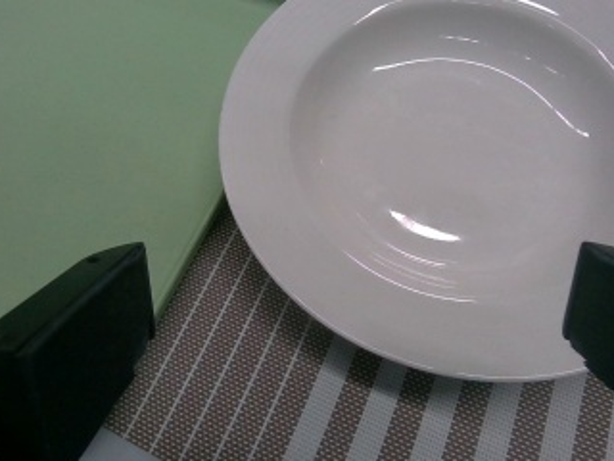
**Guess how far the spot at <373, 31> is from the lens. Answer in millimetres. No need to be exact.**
Approximately 213 millimetres.

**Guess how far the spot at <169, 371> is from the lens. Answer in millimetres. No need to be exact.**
Approximately 180 millimetres.

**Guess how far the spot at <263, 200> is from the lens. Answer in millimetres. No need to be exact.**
Approximately 175 millimetres.

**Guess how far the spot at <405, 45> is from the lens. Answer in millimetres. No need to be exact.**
Approximately 219 millimetres.

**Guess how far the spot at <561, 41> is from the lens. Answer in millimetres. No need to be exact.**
Approximately 201 millimetres.

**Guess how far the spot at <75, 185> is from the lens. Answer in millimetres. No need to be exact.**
Approximately 217 millimetres.

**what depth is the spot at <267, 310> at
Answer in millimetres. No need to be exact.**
Approximately 187 millimetres.

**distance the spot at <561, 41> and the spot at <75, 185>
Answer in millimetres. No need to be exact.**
Approximately 255 millimetres.

